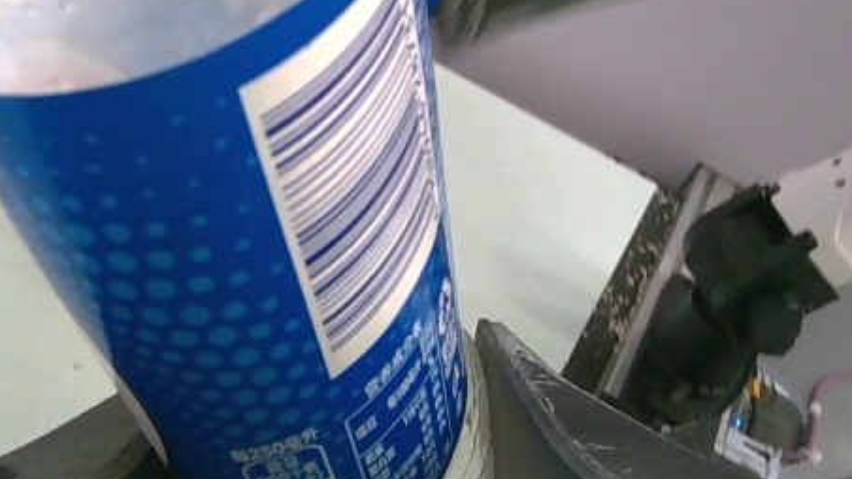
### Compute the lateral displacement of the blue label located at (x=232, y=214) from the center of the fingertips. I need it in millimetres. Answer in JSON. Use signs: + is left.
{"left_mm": 10}

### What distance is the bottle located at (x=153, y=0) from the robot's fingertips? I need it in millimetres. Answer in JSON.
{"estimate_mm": 103}

